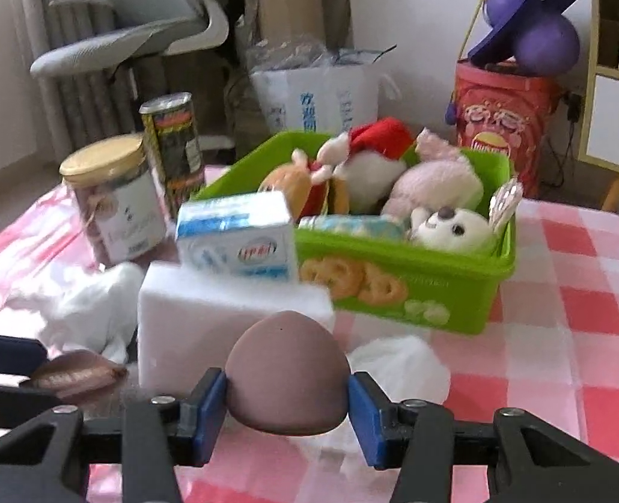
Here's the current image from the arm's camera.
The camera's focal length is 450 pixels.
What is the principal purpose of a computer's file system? A file system organises how data is stored, named and retrieved on a storage device.
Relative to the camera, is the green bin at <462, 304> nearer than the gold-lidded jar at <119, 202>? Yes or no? yes
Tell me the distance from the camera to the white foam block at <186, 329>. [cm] approx. 21.8 centimeters
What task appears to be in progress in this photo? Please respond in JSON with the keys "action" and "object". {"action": "gripping", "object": "brown rounded item resembling a sponge"}
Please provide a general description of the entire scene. The photo shows an indoor table covered with a red and white checked cloth, on which a green container of soft toys stands among a jar, a can, a carton and a white block. In the foreground, a gripper holds a brown rounded object. A grey chair, bags and a red bucket are visible in the background.
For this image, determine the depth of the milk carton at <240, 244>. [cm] approx. 23.6 centimeters
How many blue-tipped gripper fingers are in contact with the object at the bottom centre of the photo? Two blue-tipped gripper fingers are in contact with the object.
